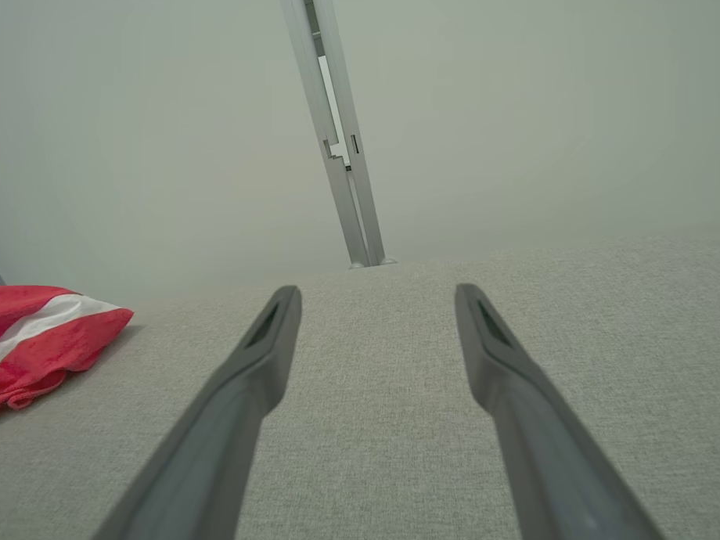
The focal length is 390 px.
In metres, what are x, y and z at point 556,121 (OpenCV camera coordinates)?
(0.333, -0.252, 0.646)

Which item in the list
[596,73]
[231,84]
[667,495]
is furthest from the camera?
[231,84]

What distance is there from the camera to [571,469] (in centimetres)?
6.1

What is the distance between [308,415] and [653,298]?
0.299 metres

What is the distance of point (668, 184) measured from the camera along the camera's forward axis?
0.656 meters

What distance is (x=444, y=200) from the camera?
74.0 centimetres

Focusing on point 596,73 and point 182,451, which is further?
point 596,73

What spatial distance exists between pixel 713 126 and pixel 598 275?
1.593 ft

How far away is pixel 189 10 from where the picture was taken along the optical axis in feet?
2.178

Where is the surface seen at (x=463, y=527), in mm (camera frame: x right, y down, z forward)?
(54, 134, 200)

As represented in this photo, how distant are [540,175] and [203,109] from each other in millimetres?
640

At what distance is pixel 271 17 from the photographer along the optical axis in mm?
648

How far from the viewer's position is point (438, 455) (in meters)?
0.237

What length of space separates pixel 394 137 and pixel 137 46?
0.507 m

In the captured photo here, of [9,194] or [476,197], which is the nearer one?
[476,197]

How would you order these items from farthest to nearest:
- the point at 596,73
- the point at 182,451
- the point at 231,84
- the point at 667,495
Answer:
the point at 231,84, the point at 596,73, the point at 667,495, the point at 182,451

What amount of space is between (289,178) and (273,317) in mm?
713

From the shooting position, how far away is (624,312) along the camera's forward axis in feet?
1.024

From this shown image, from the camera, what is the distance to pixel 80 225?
90.7 cm

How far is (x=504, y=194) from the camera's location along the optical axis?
0.714 meters

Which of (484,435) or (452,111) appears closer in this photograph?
(484,435)

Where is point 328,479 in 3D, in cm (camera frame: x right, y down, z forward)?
(-1.9, 12.9, 23.9)
